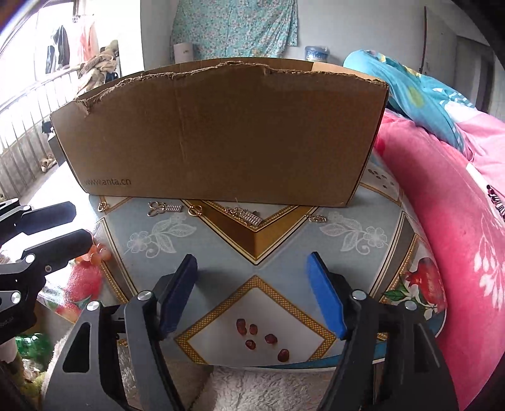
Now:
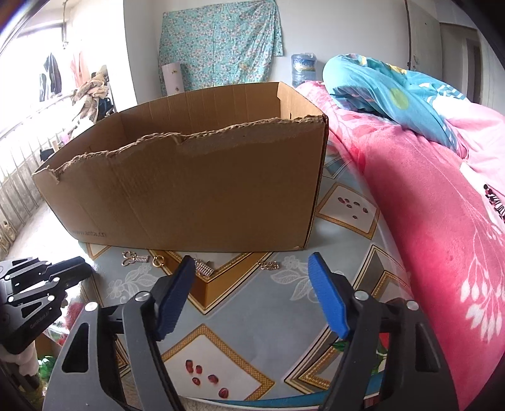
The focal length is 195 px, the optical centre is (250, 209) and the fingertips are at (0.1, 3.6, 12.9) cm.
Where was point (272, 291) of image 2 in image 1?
[323, 242]
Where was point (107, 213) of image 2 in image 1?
[143, 152]
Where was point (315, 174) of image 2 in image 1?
[371, 133]
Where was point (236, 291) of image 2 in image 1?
[288, 241]
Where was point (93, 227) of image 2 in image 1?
[117, 173]
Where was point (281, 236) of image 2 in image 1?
[329, 191]
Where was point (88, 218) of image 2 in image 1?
[114, 161]
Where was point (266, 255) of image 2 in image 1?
[312, 209]
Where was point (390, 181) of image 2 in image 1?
[408, 165]
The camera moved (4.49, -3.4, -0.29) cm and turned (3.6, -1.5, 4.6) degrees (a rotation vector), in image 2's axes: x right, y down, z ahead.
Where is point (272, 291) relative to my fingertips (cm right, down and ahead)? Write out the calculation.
Same point in image 1: (323, 242)
Lens distortion: small
With the camera's turn undone = (323, 242) rotated by (-3.6, 1.5, -4.6) degrees = (333, 249)
Parallax in x = 333 - 272 = 61 px
Pixels from centre = 333 - 250 = 83 px
Depth = (focal length * move right - pixels from centre * move ahead) / parallax = (195 * 4.49 - 83 * (-0.29)) / 61 = (875.55 - (-24.07)) / 61 = 899.62 / 61 = 14.7 cm
Right of the camera: about 1.8 cm
Down from the camera: about 6.7 cm
Offset = (right, down, depth) - fingertips = (1.8, 6.7, 14.7) - (0.1, 3.6, 12.9) = (1.7, 3.1, 1.8) cm
Between the fingers? no
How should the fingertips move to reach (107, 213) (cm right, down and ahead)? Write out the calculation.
Same point in image 1: (143, 152)
Lens distortion: too large to triangulate
Estimated depth: about 14.1 cm
Right of the camera: about -12.9 cm
Down from the camera: about 0.4 cm
Offset = (right, down, depth) - fingertips = (-12.9, 0.4, 14.1) - (0.1, 3.6, 12.9) = (-13.0, -3.2, 1.2) cm
Between the fingers? no
